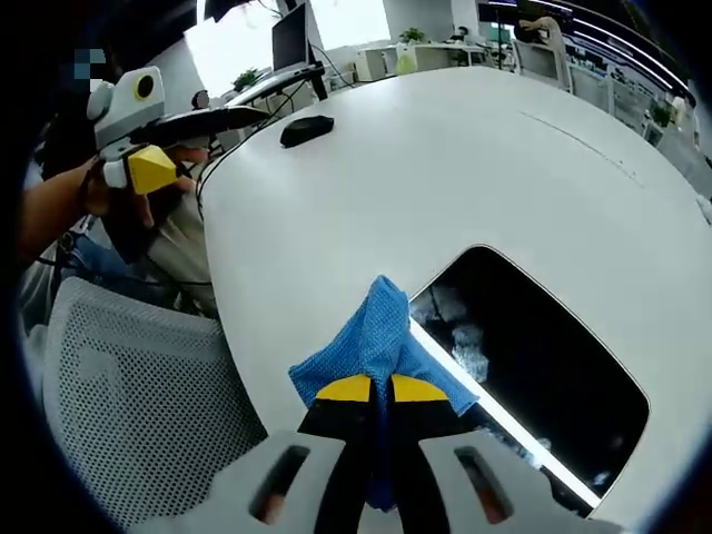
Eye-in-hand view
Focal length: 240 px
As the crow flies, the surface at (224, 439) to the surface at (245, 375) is 0.059 m.
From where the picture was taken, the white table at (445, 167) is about 0.234 m away.
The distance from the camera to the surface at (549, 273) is 0.143 m.
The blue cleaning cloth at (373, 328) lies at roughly 0.109 m from the camera.
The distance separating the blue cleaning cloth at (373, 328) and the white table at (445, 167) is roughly 0.208 m.
